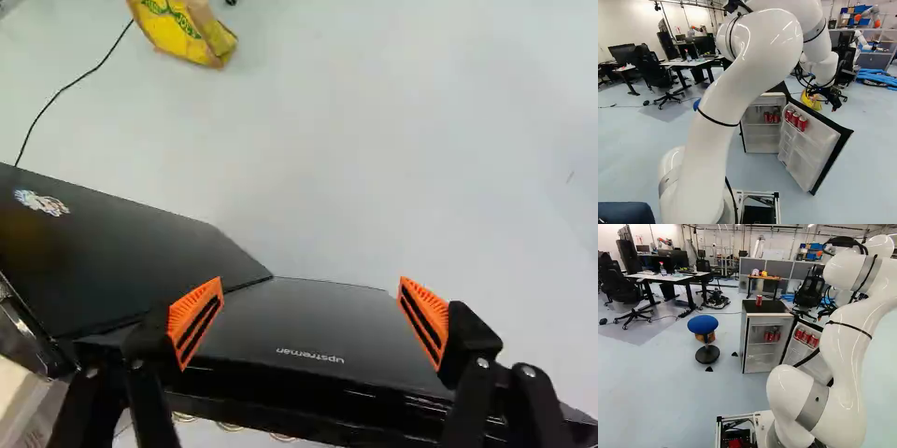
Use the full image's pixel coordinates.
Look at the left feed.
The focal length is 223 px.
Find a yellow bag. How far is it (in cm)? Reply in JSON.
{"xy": [182, 32], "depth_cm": 100.9}
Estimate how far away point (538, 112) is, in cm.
94.7
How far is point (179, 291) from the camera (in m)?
0.384
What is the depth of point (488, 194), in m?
0.930
